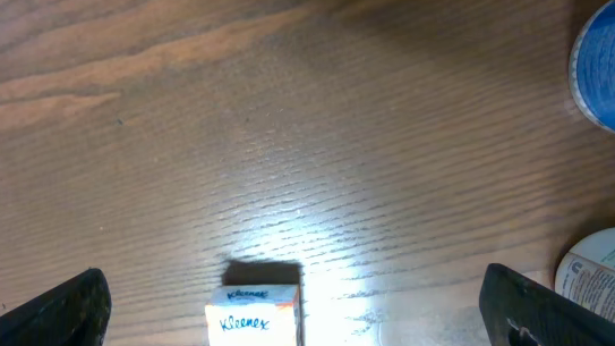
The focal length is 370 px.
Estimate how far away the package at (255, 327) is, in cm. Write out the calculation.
Actual size ≈ 5.3 cm
Opposite edges: (209, 329), (300, 327)
Apparent size = √((300 − 209)² + (329 − 327)²) = 91 px
Distance = focal length × actual size ÷ apparent size = 370 × 5.3 ÷ 91 = 21.5 cm
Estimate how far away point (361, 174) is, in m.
0.211
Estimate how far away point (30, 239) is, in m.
0.257
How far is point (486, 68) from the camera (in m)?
0.191
